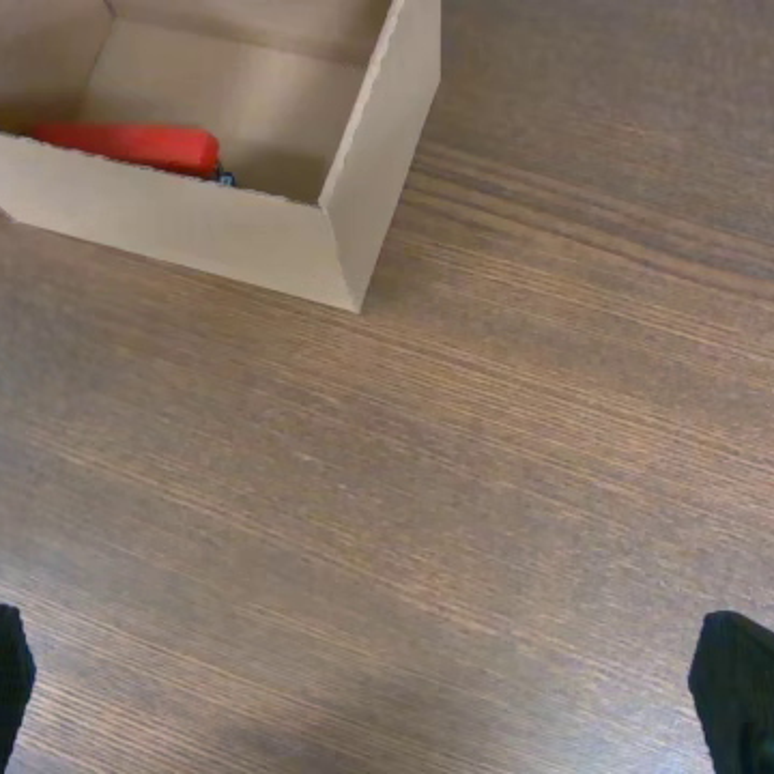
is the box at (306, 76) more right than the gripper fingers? no
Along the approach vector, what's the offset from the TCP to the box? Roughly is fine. The remaining forward travel before the fingers are even with the box is 330 millimetres.
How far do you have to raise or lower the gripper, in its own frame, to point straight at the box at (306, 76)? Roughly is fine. In the gripper frame, the vertical correction needed to align with the box at (306, 76) is 67 millimetres up.
